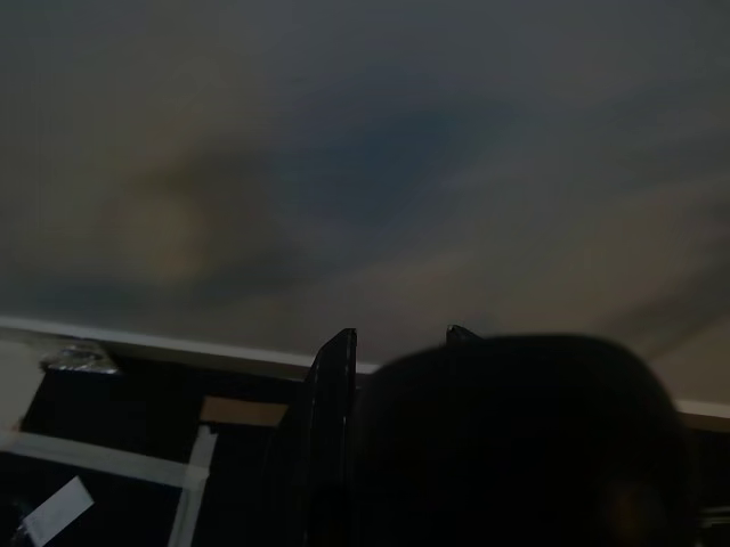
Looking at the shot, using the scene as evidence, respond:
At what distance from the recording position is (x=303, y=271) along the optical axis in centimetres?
40.1

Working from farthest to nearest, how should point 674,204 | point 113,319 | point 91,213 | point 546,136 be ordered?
point 113,319
point 91,213
point 674,204
point 546,136

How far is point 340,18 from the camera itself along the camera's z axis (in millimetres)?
196

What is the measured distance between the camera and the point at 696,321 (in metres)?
0.398

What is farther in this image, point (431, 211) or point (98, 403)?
point (98, 403)

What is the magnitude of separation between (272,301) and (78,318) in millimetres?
293

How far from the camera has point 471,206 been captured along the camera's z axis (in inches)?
11.76

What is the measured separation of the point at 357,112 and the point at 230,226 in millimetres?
154

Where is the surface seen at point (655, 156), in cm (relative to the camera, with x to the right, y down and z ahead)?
(15.2, -6.2, 24.4)

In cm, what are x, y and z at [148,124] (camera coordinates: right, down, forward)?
(-12.6, -8.6, 26.6)

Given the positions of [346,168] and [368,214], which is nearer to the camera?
[346,168]

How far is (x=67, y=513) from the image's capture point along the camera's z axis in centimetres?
56.2

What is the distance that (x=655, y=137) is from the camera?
0.764 feet

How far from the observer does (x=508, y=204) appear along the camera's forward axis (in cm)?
29.2

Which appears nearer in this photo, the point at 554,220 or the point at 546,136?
the point at 546,136

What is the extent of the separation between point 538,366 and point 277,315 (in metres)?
0.428

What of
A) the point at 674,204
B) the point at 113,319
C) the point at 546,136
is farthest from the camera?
the point at 113,319

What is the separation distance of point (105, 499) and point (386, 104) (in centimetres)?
59.9

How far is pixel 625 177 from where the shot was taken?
0.260 meters

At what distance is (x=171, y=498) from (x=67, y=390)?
0.700 ft

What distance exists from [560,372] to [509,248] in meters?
0.266

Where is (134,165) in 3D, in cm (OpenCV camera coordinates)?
(-15.2, -7.0, 30.1)

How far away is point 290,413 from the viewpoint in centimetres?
9.2
